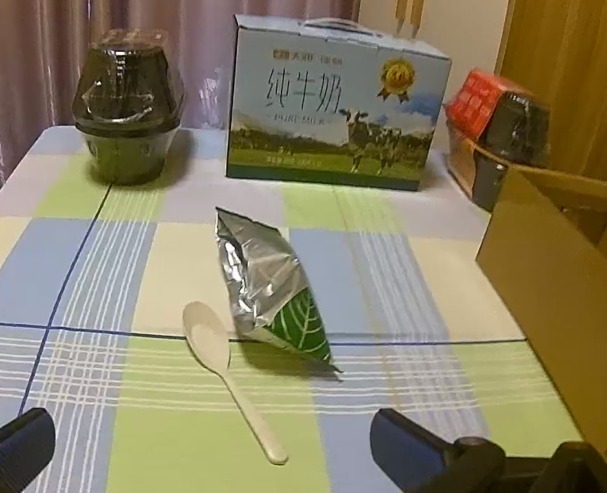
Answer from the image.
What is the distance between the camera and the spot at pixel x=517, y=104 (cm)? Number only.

59.6

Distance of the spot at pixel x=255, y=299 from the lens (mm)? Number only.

385

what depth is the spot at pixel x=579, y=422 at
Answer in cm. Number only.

36.5

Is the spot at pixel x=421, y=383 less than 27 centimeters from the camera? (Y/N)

N

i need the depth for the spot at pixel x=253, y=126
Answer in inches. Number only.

23.0

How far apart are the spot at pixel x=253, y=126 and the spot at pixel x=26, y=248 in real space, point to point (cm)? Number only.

30.5

